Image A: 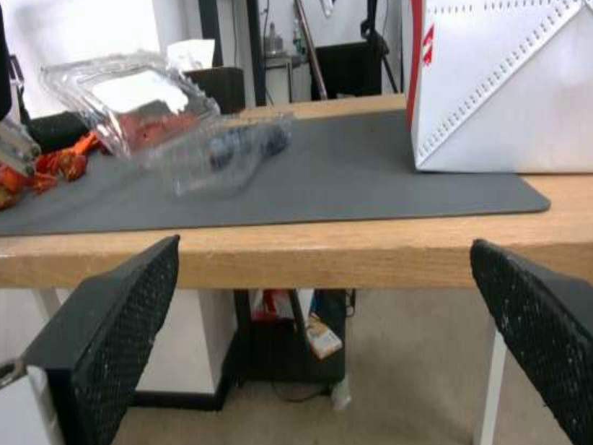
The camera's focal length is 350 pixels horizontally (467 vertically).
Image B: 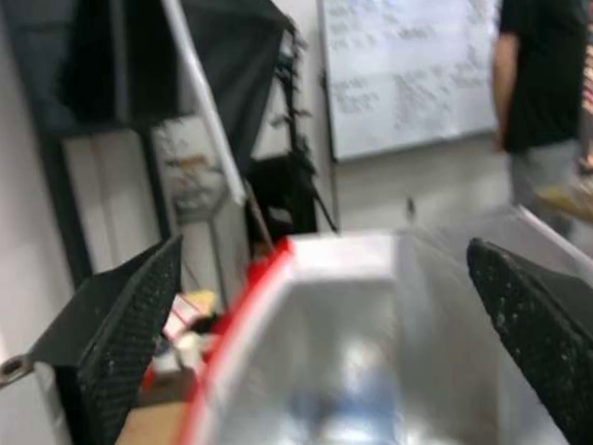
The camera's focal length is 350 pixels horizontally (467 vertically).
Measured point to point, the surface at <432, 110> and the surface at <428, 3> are 520 mm apart.
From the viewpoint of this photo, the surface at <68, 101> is 666 mm away.
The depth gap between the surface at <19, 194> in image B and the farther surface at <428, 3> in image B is 1557 mm.
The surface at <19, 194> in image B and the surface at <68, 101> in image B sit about 188 mm from each other.
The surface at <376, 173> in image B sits 2680 mm from the camera.
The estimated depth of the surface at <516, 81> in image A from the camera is 258 mm.
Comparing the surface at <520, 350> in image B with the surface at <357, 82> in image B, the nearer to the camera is the surface at <520, 350> in image B.
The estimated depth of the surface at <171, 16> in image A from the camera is 927 mm.
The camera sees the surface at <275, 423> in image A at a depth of 1126 mm.
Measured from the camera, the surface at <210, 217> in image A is 271 mm away.
